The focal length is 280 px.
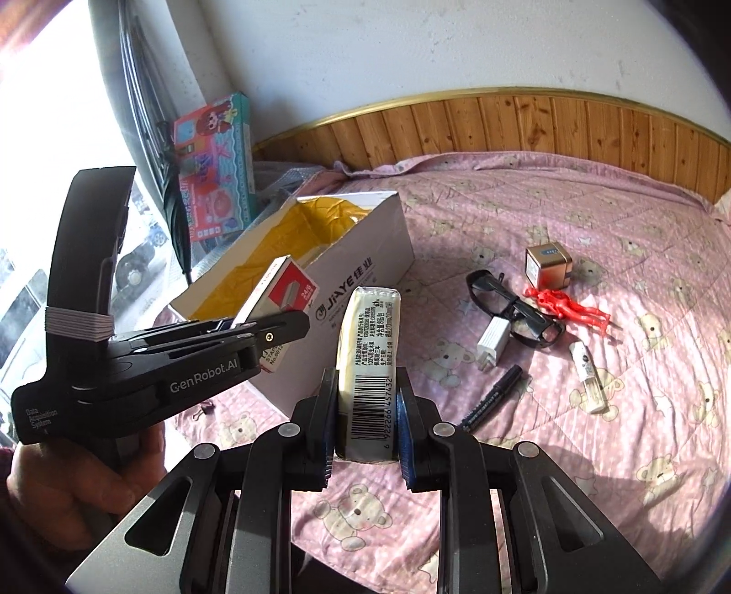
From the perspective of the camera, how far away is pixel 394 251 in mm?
390

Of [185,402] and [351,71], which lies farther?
[351,71]

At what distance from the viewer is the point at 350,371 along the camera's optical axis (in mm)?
107

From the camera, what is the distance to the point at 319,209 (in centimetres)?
48.3

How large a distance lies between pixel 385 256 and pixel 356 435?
0.989 ft

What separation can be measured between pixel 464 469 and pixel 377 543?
191mm

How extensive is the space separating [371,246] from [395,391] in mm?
265

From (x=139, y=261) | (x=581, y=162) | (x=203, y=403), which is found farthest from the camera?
(x=139, y=261)

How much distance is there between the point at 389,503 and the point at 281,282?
20.3 centimetres

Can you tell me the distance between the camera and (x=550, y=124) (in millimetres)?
454

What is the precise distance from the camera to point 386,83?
592 mm

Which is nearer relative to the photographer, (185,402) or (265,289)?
(185,402)

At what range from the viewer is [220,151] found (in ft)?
2.41

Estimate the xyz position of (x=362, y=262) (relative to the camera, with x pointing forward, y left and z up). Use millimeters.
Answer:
(339, -1, 48)

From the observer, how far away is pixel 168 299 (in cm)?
68.0

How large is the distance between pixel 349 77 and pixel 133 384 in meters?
0.87

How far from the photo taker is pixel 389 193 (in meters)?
0.38

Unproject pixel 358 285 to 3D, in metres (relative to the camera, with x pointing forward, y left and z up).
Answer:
(0.341, 0.004, 0.021)

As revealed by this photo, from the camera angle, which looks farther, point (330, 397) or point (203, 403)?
point (203, 403)

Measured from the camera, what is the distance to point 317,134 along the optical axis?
806 mm

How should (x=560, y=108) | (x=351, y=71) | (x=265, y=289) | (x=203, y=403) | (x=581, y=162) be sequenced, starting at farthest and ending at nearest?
(x=351, y=71)
(x=581, y=162)
(x=560, y=108)
(x=203, y=403)
(x=265, y=289)

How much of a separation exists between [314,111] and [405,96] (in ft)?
1.04

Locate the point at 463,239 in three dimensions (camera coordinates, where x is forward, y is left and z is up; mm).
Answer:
(441, -169, 106)
